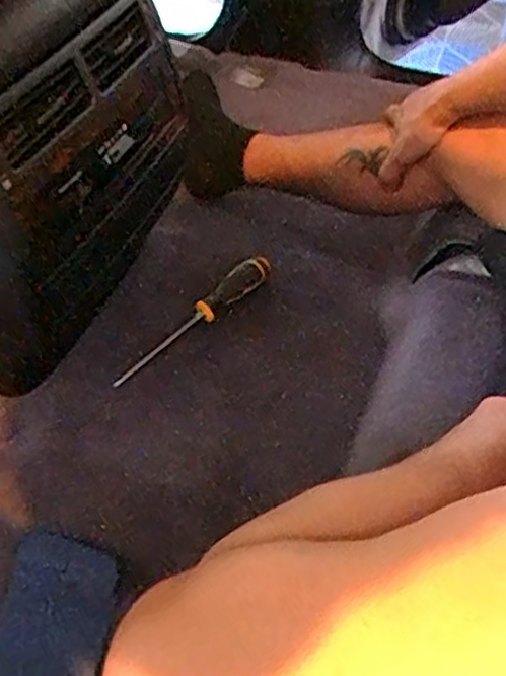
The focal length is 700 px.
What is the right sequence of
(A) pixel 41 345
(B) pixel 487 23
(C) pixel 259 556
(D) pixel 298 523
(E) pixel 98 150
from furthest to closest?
(B) pixel 487 23
(A) pixel 41 345
(E) pixel 98 150
(D) pixel 298 523
(C) pixel 259 556

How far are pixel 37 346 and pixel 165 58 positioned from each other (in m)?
0.316

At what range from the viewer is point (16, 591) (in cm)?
63.5

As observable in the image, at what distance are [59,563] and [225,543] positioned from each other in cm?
27.4

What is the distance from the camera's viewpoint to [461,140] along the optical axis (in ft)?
2.329

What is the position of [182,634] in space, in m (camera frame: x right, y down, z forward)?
(-0.038, 0.160, 0.381)

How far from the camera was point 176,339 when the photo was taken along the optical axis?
0.781 metres

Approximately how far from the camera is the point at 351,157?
2.680 ft

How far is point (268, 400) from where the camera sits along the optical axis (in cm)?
76.0

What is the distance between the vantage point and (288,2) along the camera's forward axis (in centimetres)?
116.8

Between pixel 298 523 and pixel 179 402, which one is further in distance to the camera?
pixel 179 402

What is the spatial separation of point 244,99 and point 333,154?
396mm

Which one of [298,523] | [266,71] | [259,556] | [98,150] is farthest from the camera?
[266,71]

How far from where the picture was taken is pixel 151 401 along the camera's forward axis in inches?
29.40

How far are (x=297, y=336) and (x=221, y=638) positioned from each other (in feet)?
1.514

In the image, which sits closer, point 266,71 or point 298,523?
point 298,523

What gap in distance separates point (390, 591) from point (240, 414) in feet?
1.241

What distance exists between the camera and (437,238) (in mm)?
794

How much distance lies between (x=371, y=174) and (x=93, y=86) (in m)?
0.369

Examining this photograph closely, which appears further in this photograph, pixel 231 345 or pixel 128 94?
pixel 231 345

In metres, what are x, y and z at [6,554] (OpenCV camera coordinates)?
(-0.229, 0.201, 0.651)

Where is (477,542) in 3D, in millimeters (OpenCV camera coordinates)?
(132, 120, 418)

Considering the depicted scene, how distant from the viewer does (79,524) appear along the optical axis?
667 millimetres
